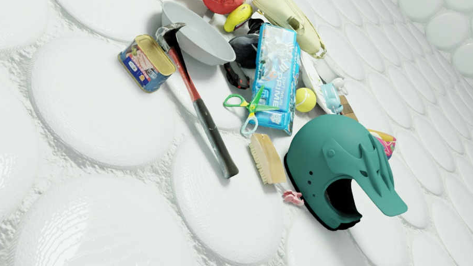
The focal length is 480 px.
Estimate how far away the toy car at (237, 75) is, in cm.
113.6
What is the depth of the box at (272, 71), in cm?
115.3
